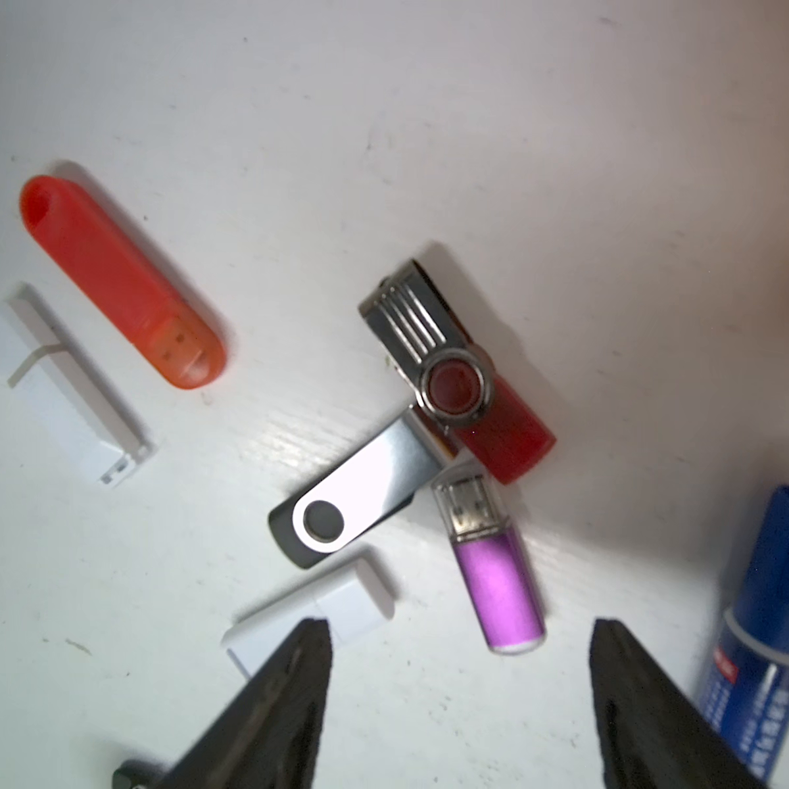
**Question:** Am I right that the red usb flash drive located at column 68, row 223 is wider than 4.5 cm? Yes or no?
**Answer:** no

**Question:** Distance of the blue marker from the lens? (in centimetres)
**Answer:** 10.4 cm

